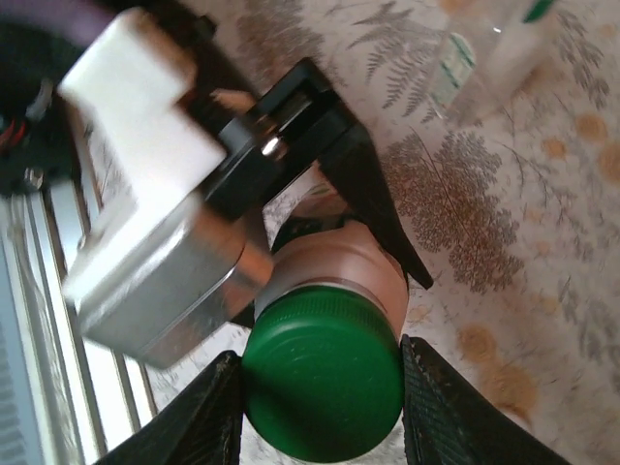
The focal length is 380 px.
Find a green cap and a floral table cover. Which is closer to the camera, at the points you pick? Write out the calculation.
Green cap: at (324, 373), depth: about 9.1 cm
Floral table cover: at (509, 201), depth: about 32.1 cm
Compare the depths: 9.1 < 32.1
Closer: green cap
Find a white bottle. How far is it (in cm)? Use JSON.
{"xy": [496, 41], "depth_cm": 24.2}
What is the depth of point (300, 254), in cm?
12.2
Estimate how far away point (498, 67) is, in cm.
25.9
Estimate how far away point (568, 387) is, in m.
0.29
